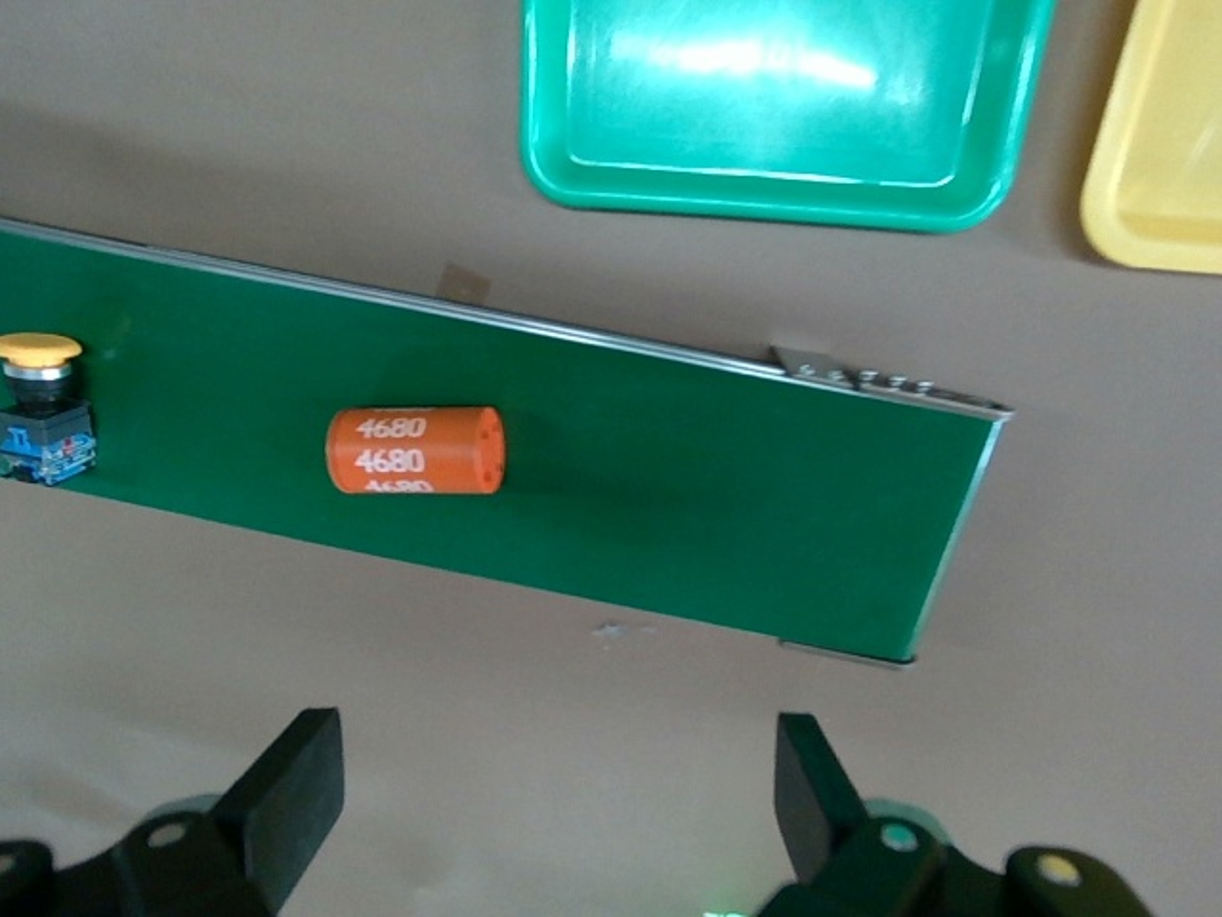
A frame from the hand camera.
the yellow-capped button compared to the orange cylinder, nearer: the orange cylinder
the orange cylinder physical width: 0.038 metres
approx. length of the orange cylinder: 0.081 metres
